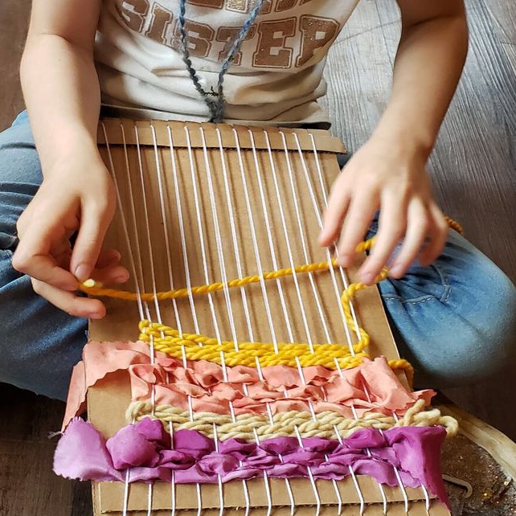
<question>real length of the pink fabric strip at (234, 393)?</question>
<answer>approx. 25 cm</answer>
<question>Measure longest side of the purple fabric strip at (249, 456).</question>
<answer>approx. 25 cm</answer>
